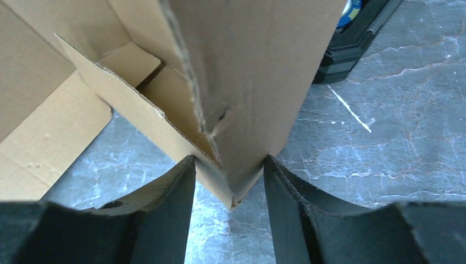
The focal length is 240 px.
Q: lateral offset of the box at [201, 66] from the end effector's fingertips. Tell me briefly.
0.006 meters to the left.

